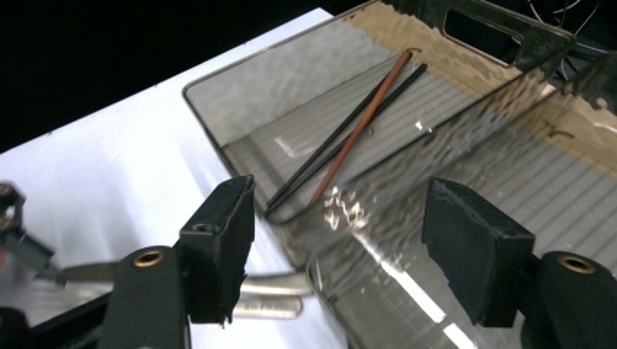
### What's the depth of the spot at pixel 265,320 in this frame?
20.9 cm

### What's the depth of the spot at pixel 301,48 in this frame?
28.6 cm

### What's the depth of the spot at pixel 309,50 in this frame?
29.2 cm

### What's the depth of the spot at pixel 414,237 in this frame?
22.9 cm

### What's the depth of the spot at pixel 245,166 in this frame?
29.3 cm

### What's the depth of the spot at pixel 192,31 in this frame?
55.0 cm

